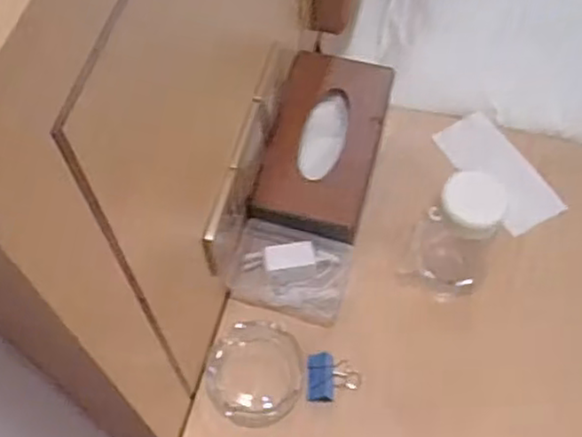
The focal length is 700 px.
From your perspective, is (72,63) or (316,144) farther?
(316,144)

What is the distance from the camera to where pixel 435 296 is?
30.79 inches

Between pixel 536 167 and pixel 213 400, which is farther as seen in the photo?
pixel 536 167

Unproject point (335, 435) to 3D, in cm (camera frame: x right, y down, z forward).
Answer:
(4.8, 23.1, 74.3)

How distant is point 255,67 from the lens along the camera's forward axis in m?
0.744

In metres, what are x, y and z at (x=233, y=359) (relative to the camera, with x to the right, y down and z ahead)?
(-0.061, 0.150, 0.743)

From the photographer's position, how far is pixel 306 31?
3.354 ft

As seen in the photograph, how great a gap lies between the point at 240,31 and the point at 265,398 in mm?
388

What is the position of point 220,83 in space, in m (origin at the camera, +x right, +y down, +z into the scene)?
(-0.076, -0.144, 0.745)

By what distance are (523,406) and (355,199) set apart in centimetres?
29.0

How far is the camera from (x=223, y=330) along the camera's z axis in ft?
2.561

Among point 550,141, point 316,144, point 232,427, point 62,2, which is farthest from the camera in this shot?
point 550,141

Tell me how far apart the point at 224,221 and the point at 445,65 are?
0.444m

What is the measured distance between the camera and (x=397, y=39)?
3.236 ft

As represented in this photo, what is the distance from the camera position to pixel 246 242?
31.40 inches

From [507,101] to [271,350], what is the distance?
0.472 meters

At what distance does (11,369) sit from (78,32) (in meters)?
0.268

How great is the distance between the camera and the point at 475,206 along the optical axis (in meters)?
0.664

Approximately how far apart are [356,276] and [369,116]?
0.198 meters

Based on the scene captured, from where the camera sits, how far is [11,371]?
49.2 cm

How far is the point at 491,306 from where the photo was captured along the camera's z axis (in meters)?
0.789

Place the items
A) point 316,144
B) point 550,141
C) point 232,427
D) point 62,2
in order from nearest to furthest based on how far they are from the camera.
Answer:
point 62,2
point 232,427
point 316,144
point 550,141
